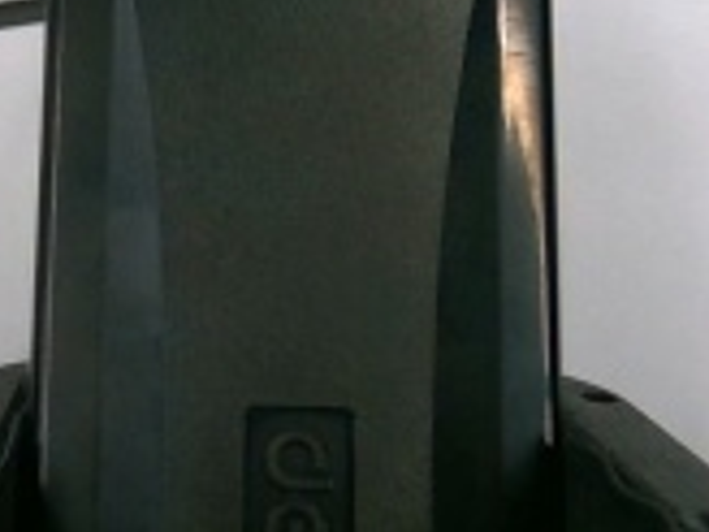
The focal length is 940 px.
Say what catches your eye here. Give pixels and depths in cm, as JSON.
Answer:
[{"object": "black rectangular box", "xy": [296, 278], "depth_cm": 7.7}]

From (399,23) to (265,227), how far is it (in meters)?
0.020

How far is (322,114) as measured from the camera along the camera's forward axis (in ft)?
0.260

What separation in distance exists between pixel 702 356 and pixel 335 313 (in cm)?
6.9

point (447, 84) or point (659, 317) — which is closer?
point (447, 84)

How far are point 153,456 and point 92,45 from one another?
1.35 inches

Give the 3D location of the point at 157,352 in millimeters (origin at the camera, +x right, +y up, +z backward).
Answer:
(-16, -7, -73)

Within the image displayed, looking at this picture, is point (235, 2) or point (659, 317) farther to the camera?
point (659, 317)

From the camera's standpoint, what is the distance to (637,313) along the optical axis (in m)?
0.128

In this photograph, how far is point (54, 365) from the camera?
2.85 inches

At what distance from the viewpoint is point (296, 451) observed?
2.89 inches

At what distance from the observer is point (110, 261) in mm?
74

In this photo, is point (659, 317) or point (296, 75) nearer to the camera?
point (296, 75)

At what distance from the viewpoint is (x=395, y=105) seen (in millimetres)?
81

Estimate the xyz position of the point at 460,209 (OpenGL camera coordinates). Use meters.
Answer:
(0.008, 0.004, -0.080)

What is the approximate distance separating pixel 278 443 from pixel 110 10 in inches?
1.50

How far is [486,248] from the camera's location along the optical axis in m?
0.080

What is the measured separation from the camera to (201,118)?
0.078m
